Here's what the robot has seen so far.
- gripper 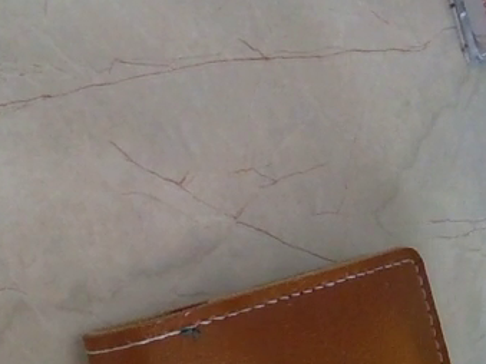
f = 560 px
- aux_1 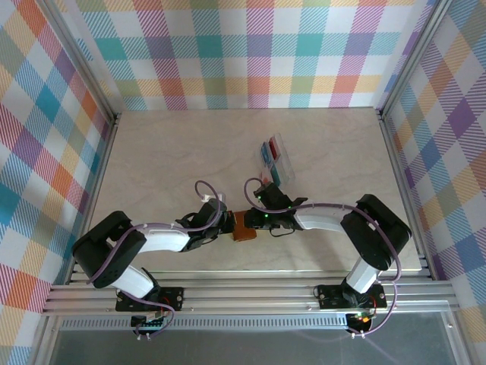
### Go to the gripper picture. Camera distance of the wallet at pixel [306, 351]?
Approx. 107 millimetres

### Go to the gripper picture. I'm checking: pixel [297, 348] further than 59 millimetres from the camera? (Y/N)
Y

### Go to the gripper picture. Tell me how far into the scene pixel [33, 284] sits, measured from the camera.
Approx. 92 millimetres

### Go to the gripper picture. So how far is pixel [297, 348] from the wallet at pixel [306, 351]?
Approx. 2 millimetres

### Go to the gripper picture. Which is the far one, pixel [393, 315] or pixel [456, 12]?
Pixel [456, 12]

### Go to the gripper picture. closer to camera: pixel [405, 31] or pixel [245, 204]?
Pixel [245, 204]

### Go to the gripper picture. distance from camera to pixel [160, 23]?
Approx. 120 millimetres

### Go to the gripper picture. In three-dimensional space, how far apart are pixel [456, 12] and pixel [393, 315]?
Approx. 106 millimetres

